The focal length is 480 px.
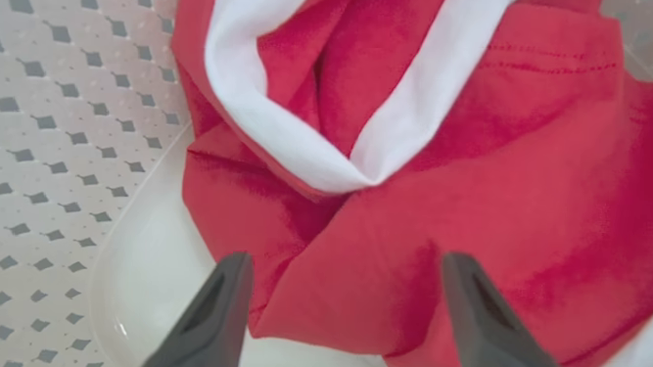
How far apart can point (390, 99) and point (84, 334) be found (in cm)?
17.4

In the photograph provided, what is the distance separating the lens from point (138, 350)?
9.12 inches

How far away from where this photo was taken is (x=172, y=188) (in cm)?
25.2

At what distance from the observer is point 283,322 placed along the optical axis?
157 millimetres

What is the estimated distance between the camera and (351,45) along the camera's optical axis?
0.172 metres

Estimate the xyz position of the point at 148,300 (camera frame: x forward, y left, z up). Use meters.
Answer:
(0.244, 0.091, -0.060)

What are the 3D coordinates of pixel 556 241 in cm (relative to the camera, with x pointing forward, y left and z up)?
(14.3, -7.2, -1.8)

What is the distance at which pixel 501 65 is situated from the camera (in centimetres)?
15.2

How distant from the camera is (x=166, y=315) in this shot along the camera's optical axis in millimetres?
241

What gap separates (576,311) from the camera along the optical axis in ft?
0.452

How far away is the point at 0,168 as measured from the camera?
0.178 meters

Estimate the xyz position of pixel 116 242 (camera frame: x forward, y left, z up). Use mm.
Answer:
(244, 106, -30)

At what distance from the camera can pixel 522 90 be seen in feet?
0.496
